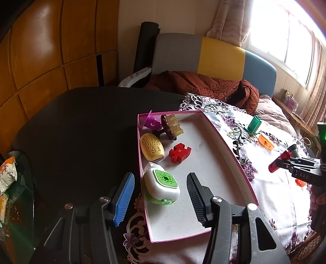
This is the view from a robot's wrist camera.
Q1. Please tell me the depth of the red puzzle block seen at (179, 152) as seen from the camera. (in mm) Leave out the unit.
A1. 251

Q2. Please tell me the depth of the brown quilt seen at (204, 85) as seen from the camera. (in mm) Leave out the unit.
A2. 706

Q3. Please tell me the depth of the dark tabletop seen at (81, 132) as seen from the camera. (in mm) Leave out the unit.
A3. 311

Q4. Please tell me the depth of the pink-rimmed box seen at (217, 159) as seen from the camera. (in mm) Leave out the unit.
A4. 259

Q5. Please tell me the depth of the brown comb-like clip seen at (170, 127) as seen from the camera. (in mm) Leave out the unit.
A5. 264

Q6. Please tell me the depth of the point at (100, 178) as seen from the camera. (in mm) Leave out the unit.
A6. 219

